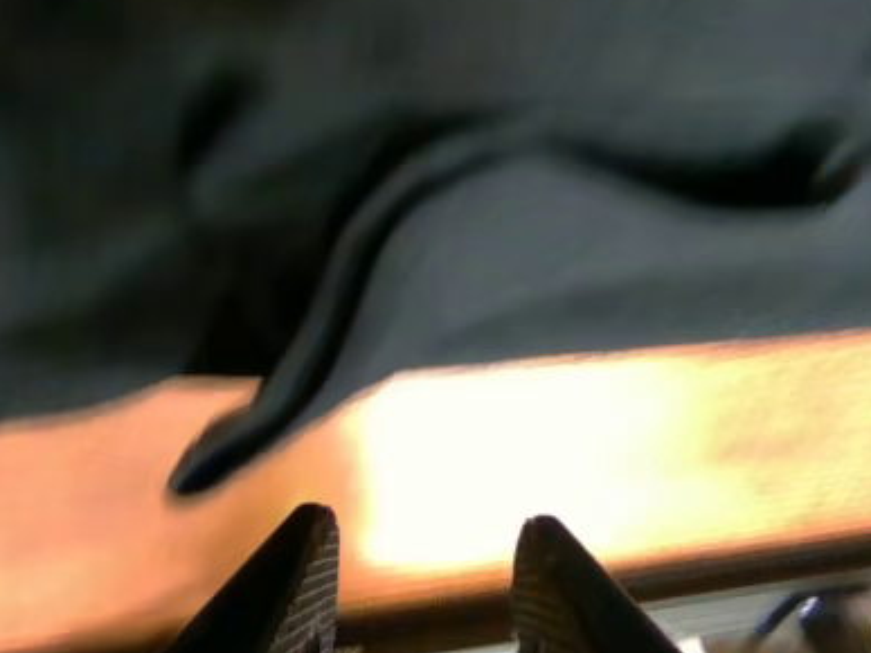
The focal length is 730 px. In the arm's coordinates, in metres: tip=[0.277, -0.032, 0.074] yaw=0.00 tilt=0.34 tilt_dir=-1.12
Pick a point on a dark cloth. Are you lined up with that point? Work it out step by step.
Dark cloth: pixel (327, 133)
Where the gripper would land: (369, 166)
Offset right in the image ≈ -0.008 m
Offset up in the image ≈ 0.009 m
Image right, in the arm's axes = (cos(yaw), sin(yaw)) = (cos(0.00), sin(0.00)) = (1.000, 0.000)
Image up, in the arm's axes = (-sin(yaw), cos(yaw)) = (0.000, 1.000)
Move = offset right × image right + offset up × image up = -0.008 × (1.000, 0.000) + 0.009 × (0.000, 1.000) = (-0.008, 0.009) m
New position = tip + move = (0.277, -0.032) + (-0.008, 0.009) = (0.269, -0.023) m
Length of the move = √((-0.008)² + 0.009²) = 0.012 m
Lined up (within 0.02 m)? 0.012 < 0.02, so yes
